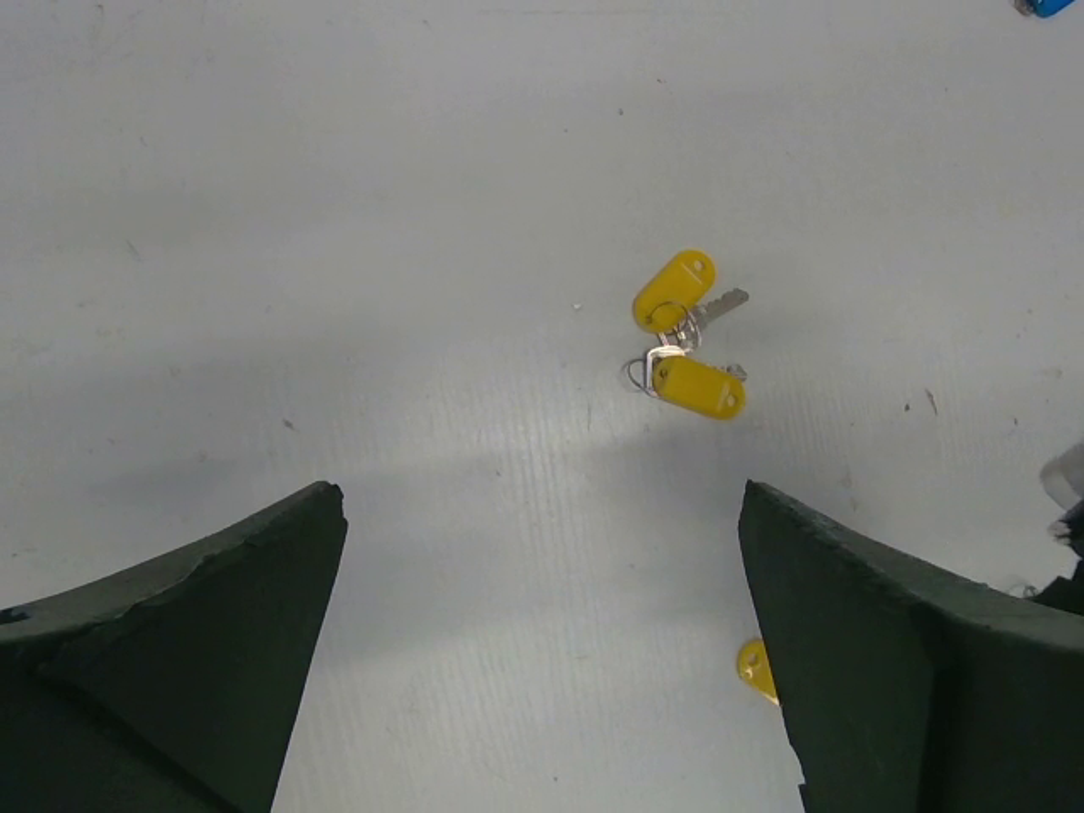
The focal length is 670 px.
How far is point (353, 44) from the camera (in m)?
0.29
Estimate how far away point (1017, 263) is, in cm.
37.0
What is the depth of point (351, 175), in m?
0.28
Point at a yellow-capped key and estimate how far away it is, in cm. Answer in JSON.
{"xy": [754, 669], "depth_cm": 31.7}
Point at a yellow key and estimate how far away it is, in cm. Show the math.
Pixel: (680, 287)
Endpoints: (657, 274), (691, 309)
Size in pixels = √((691 - 657)² + (309 - 274)²) = 49 px
Physical size ≈ 2.3 cm
Depth = focal length · physical size / size in pixels = 670 · 2.3 / 49 = 31.4 cm
